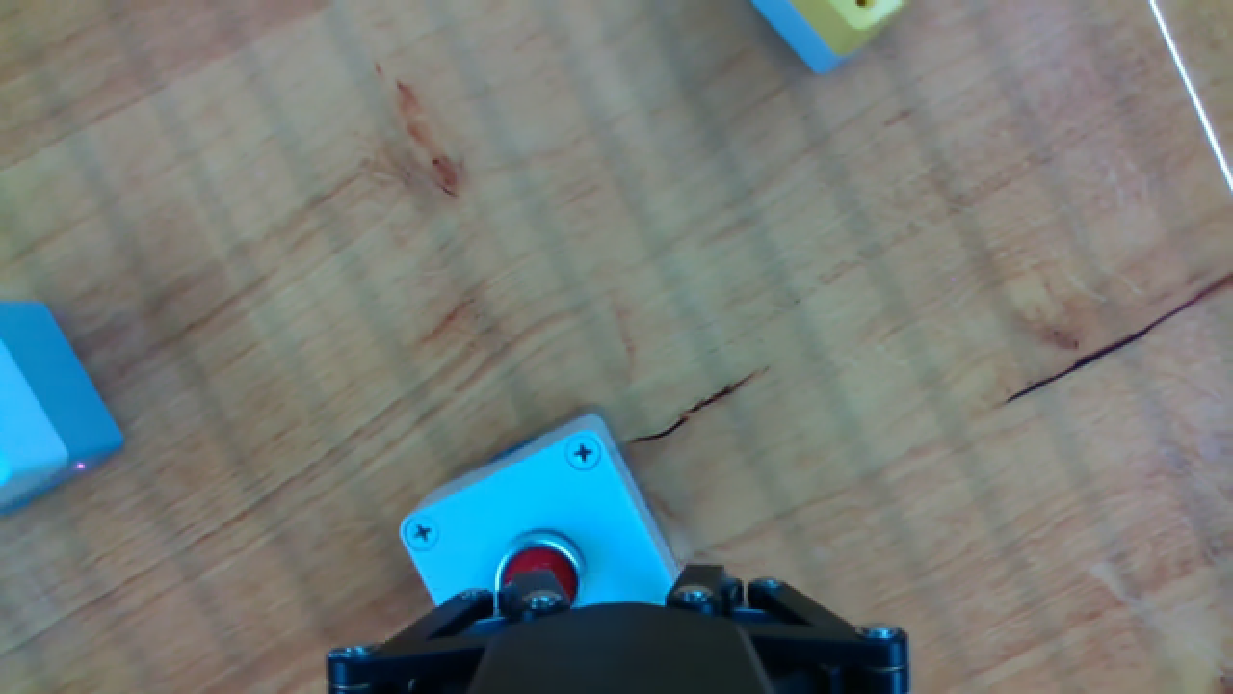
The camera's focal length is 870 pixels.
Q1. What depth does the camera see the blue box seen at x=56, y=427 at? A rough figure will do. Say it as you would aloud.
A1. Three hundred thirty-five millimetres

